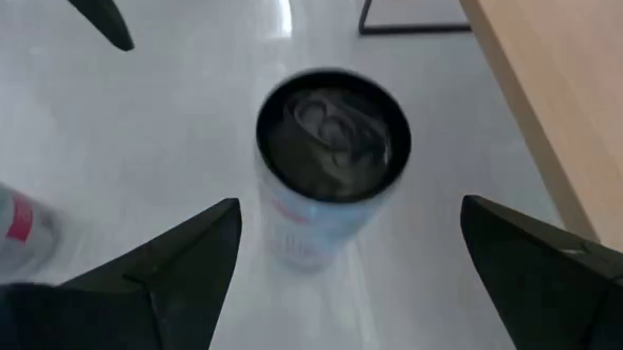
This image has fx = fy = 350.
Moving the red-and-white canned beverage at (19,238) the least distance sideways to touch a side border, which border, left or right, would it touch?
Left.

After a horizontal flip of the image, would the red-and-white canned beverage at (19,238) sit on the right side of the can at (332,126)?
Yes.

